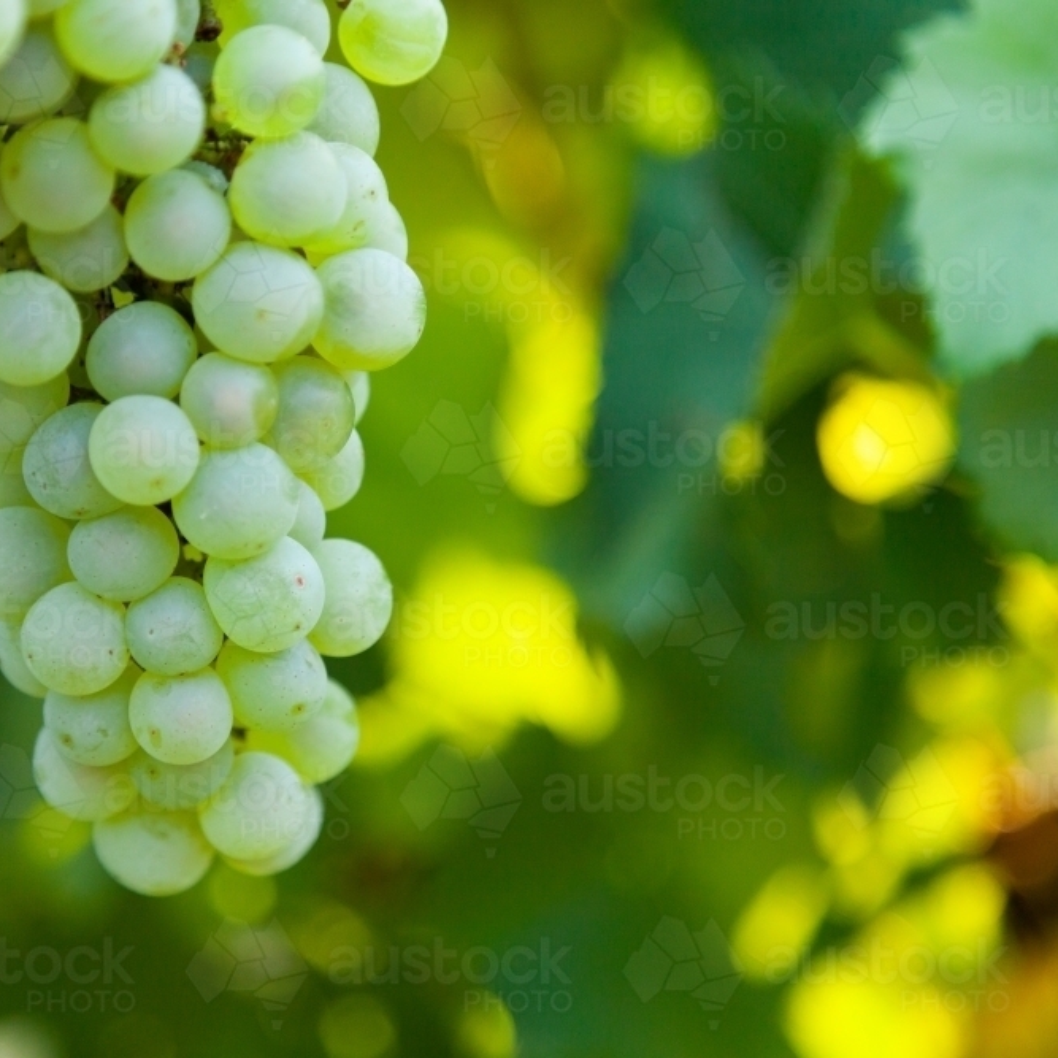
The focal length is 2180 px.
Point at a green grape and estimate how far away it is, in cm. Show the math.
Position in the image: (259, 303)
Opposite edges: (194, 297), (324, 310)
Apparent span = sqrt((324 - 194)**2 + (310 - 297)**2) = 131 px
Real span ~ 1.6 cm
Distance = focal length * real span / apparent span = 2180 * 1.6 / 131 = 26.6 cm
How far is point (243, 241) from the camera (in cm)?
27.0
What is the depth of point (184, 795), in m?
0.287
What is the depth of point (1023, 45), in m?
0.321
